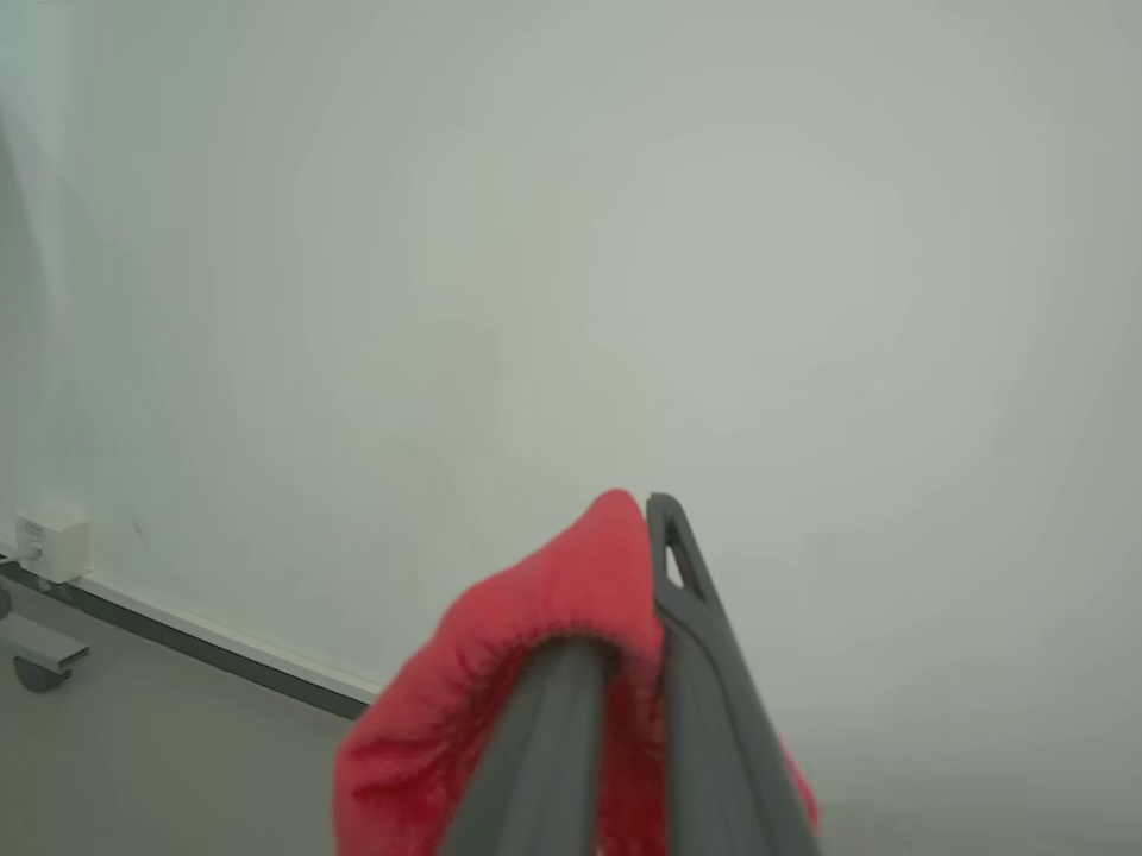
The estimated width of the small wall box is 9.8 cm.
